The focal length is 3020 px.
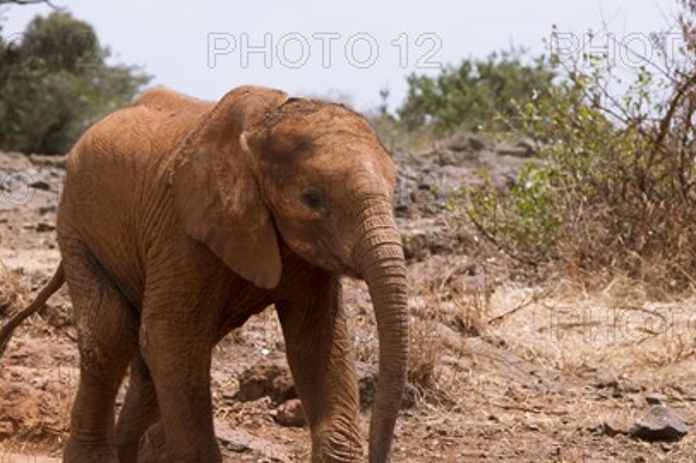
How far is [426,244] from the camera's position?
25.6m

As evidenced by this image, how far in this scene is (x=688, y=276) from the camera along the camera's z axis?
2190 cm

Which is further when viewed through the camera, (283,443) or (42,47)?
(42,47)

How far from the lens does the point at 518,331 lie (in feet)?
65.7

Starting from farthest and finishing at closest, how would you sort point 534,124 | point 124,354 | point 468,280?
point 534,124 > point 468,280 > point 124,354

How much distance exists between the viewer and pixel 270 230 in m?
11.3

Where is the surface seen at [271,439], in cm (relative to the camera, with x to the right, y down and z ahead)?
(-40, 108, 1565)

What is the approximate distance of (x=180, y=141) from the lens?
41.2ft

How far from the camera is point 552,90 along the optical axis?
24602mm

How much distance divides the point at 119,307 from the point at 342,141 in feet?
8.30

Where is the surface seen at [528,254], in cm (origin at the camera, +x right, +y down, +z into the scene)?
(144, 18, 2407)

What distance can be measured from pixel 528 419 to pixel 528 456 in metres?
1.59

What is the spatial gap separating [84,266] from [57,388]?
134 inches

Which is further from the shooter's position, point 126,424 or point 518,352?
point 518,352

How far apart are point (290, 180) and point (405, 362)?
114 cm

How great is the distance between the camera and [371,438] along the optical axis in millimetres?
10431

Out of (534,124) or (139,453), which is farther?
(534,124)

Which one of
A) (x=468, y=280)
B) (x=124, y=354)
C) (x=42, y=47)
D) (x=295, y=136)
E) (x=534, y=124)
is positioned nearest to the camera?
(x=295, y=136)

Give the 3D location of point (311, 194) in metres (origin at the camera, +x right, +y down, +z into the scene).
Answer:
(-0.13, -0.13, 11.03)

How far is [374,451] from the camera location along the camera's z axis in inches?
411

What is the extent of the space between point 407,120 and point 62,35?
7.76 metres

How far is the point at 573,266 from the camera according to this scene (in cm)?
2230

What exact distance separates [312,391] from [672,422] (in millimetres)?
4043
